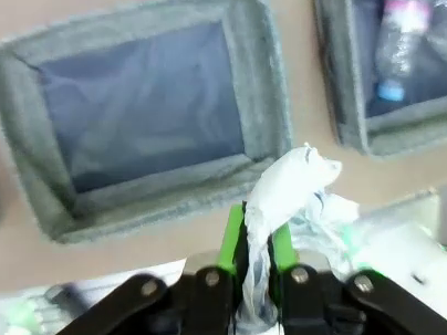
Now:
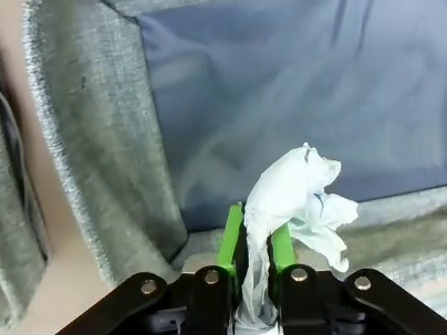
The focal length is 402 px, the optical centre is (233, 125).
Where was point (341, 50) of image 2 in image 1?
[150, 75]
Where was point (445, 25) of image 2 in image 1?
[216, 52]
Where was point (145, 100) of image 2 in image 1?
[44, 112]
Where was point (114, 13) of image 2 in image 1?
[25, 65]
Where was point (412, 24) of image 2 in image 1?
[193, 54]
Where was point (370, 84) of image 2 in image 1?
[171, 93]
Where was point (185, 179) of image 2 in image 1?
[71, 157]
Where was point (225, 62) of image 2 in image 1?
[86, 88]
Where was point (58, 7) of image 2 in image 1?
out of view
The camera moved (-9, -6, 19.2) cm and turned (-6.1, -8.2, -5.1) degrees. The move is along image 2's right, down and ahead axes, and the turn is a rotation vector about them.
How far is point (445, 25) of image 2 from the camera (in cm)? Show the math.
Match in image 1: (216, 52)
Lens distortion: too large to triangulate
Depth ≈ 23.9 cm
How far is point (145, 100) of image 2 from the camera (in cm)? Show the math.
Match in image 1: (44, 112)
Lens distortion: too large to triangulate
Depth ≈ 24.0 cm
